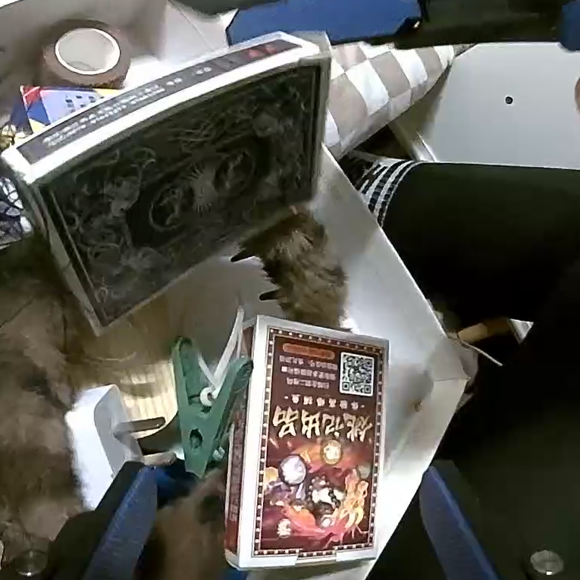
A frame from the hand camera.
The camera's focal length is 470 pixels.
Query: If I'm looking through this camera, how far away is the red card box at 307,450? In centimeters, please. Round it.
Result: 16
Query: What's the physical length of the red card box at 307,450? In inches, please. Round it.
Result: 3
